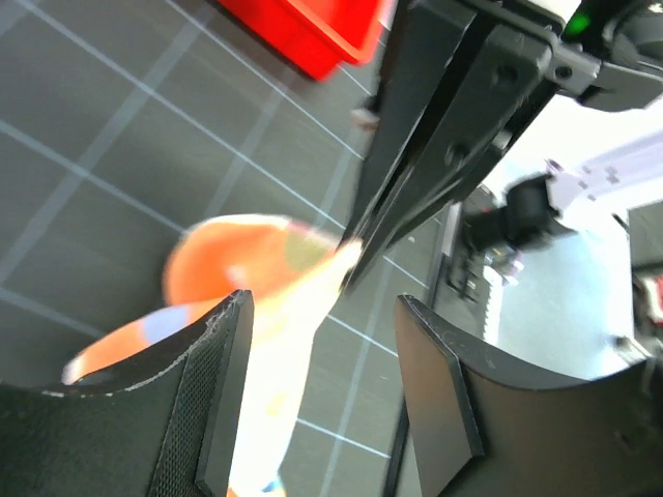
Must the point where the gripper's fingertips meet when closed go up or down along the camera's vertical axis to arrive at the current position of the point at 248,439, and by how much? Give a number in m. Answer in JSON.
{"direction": "down", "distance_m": 0.141}

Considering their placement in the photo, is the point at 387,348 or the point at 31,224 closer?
the point at 31,224

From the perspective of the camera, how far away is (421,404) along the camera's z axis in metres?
0.108

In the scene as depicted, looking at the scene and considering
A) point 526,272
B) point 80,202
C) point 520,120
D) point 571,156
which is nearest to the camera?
point 520,120

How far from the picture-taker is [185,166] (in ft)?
1.262

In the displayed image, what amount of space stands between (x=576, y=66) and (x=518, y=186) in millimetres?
408

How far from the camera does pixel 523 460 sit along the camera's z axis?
0.058 m

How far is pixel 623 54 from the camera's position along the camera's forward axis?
162 mm

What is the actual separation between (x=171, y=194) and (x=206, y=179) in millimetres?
38

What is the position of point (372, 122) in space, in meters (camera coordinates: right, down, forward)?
(0.020, -0.064, 0.204)

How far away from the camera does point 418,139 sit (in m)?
0.165

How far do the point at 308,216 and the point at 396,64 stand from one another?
306 mm

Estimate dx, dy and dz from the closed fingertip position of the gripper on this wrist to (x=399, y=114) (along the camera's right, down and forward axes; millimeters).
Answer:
(30, -73, 14)

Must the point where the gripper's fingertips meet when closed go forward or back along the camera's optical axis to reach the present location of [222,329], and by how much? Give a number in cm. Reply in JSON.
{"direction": "back", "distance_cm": 4.1}

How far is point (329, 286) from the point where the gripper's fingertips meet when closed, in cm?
3.3

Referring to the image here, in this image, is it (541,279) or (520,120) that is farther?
(541,279)

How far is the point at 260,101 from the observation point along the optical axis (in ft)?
1.483

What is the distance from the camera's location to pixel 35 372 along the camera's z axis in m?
0.285

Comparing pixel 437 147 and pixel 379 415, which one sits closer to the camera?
pixel 437 147

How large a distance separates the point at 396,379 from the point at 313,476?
0.144m

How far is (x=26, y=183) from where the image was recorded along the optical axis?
0.307 m

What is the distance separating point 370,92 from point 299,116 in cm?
13.8

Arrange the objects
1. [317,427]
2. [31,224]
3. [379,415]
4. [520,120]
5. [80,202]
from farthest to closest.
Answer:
[379,415]
[317,427]
[80,202]
[31,224]
[520,120]

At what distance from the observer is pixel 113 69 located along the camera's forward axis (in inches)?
14.37

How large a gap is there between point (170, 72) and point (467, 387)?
1.384ft

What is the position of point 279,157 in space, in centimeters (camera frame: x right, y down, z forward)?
(-5.9, -10.3, 45.0)

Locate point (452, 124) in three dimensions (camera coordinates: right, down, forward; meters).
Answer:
(0.046, -0.048, 0.155)
